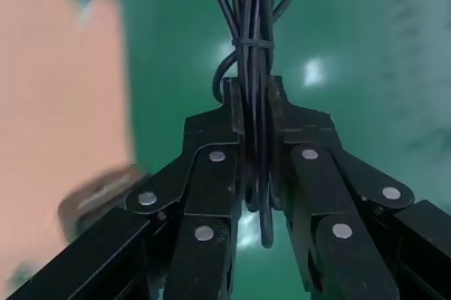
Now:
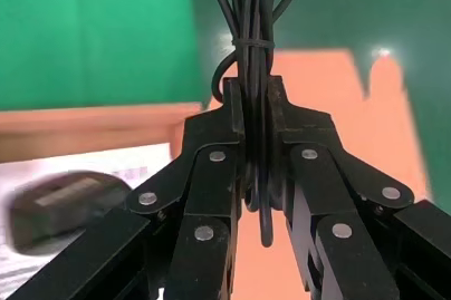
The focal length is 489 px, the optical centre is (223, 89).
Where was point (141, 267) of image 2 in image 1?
on the gripper
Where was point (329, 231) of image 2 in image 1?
on the gripper
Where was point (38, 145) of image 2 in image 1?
out of view
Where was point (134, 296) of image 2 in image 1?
on the gripper
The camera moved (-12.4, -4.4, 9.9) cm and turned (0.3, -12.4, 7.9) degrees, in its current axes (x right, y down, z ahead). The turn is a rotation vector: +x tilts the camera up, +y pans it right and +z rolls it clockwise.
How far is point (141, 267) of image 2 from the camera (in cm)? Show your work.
Match in image 1: it moves with the camera, so can't triangulate
Depth ≈ 9.3 cm
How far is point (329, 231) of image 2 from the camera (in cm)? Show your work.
Match in image 1: it moves with the camera, so can't triangulate
Depth ≈ 8.8 cm
